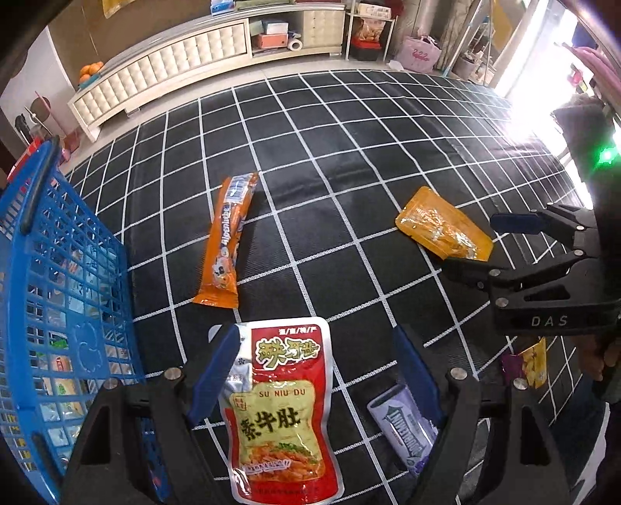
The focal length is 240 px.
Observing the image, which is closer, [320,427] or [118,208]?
[320,427]

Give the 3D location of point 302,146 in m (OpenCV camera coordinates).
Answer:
(-0.011, -0.112, 0.215)

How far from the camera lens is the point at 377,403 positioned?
0.127 m

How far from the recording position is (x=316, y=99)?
250 mm

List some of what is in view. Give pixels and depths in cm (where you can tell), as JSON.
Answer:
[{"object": "long white cabinet", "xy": [186, 51]}, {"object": "red snack pouch", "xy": [285, 411], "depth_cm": 12.0}, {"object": "black checked cloth", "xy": [349, 128], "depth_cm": 22.9}, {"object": "blue plastic basket", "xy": [58, 295]}, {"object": "purple-grey bar", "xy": [403, 427], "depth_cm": 11.5}, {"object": "long orange packet", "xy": [228, 237], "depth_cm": 15.2}]

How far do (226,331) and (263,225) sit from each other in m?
0.103

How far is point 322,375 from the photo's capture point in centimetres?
13.6

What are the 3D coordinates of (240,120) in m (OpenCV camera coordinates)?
(-0.084, -0.161, 0.231)

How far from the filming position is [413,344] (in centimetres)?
9.1

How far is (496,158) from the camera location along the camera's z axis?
0.237 m

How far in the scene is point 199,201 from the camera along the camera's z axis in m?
0.189

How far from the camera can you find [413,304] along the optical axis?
0.164 metres

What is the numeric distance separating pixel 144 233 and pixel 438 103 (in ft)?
1.377

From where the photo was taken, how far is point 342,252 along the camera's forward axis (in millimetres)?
176

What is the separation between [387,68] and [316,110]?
4.788ft

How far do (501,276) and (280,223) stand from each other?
157 millimetres

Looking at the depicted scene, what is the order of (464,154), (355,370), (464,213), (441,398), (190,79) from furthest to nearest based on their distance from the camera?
(190,79) → (464,154) → (464,213) → (355,370) → (441,398)
